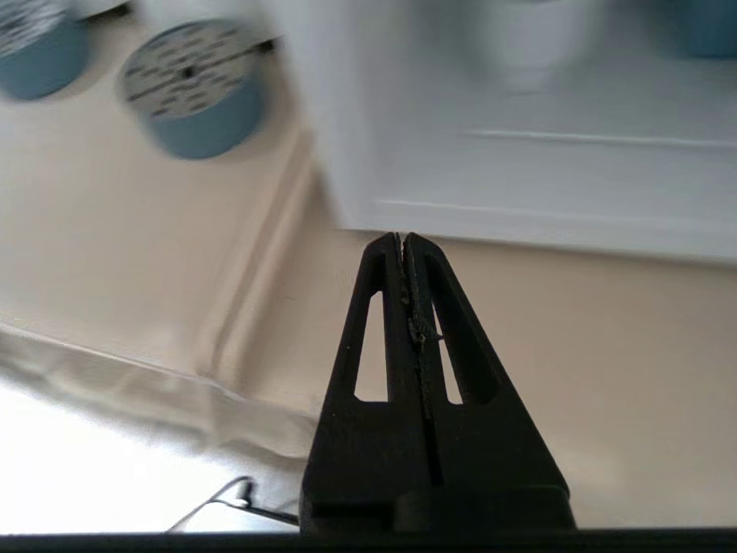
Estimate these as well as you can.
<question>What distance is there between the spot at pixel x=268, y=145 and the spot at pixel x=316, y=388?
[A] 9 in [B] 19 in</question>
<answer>[A] 9 in</answer>
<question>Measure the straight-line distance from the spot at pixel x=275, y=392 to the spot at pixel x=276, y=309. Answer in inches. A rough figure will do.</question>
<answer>2 in</answer>
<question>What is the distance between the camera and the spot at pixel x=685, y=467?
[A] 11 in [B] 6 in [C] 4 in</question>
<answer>[A] 11 in</answer>
